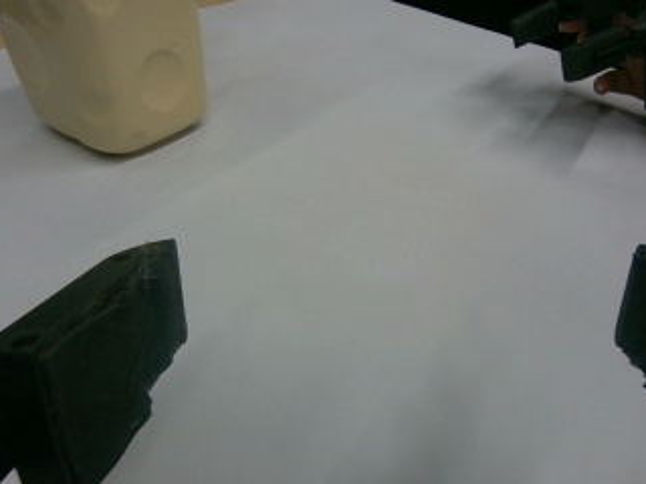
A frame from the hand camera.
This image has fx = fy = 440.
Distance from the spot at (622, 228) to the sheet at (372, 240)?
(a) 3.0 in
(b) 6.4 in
b

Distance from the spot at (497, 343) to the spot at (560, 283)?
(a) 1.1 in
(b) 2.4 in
b

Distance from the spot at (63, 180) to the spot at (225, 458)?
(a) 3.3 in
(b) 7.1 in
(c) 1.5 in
b

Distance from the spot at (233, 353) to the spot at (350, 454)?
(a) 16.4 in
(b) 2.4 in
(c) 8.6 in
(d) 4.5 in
b

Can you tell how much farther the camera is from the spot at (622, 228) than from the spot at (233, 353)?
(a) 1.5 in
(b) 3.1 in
b

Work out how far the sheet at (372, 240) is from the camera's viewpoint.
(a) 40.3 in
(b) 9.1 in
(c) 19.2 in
b

